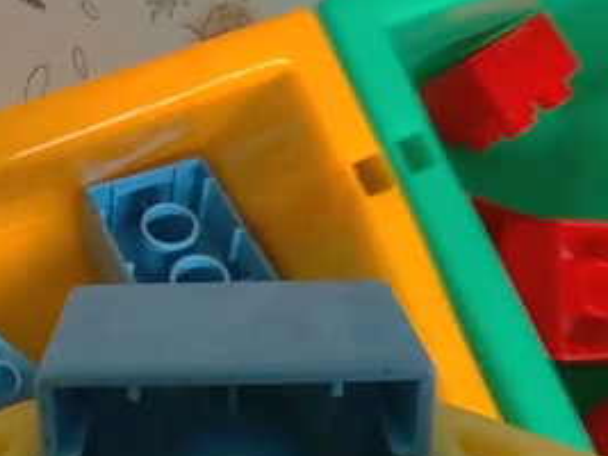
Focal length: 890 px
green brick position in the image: Not visible.
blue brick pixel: (x=233, y=443)
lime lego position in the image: Lime lego not visible.
